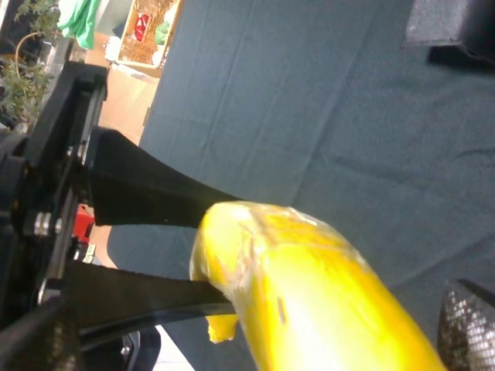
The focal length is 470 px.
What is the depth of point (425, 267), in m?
0.307
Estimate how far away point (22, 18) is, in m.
3.111
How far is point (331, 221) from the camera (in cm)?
37.7
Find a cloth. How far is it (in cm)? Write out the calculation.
Pixel: (78, 13)
Edge pixels: (59, 22), (94, 24)
Size in the image = sqrt((94 - 59)**2 + (24 - 22)**2) = 35 px
Real size ~ 11.6 cm
Depth = focal length * real size / size in the image = 470 * 11.6 / 35 = 155.8 cm
